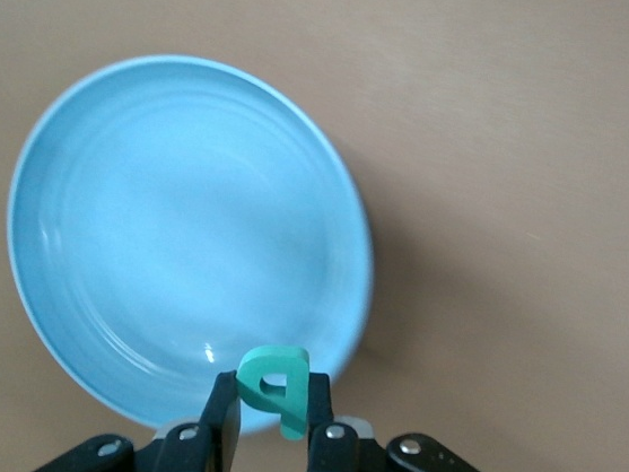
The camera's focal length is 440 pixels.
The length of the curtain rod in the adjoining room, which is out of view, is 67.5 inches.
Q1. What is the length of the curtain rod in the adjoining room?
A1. The curtain rod is 67.5 inches long.

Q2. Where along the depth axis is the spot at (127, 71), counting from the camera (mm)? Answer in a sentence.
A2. The spot at (127, 71) sits about 204 millimetres away.

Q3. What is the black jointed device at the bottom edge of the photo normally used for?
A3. It is normally used for grasping and holding objects.

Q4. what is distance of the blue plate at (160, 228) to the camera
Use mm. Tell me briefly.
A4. Roughly 239 millimetres.

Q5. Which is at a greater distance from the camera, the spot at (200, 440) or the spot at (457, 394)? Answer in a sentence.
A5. It's the spot at (457, 394).

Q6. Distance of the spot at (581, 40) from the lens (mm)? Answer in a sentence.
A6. Its depth is about 195 millimetres.

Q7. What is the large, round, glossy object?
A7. A blue plate

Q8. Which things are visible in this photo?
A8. A blue plate, a green letter-shaped piece and a black gripper are visible over a plain tan surface.

